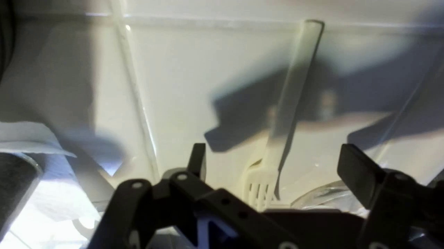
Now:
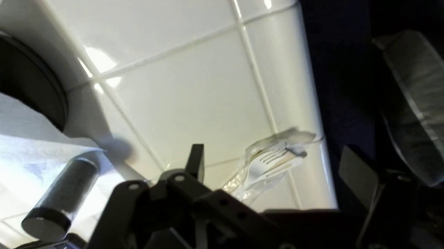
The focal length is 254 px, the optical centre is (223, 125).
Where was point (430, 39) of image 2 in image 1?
hidden
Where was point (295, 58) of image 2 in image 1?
out of view
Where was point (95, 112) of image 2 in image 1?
[77, 83]
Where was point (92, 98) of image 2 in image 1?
[83, 55]
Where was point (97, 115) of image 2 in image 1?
[79, 90]
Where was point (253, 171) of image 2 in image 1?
hidden
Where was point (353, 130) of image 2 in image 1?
hidden
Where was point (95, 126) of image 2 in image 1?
[67, 106]
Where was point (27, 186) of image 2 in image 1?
out of view
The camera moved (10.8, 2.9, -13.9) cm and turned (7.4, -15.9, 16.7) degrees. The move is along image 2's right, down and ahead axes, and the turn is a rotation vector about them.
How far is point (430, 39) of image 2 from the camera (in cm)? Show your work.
Match in image 1: hidden, so can't triangulate
Estimated depth ≈ 61.0 cm
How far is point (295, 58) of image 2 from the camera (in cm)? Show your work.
Match in image 1: out of view, so can't triangulate
Estimated depth ≈ 24.6 cm
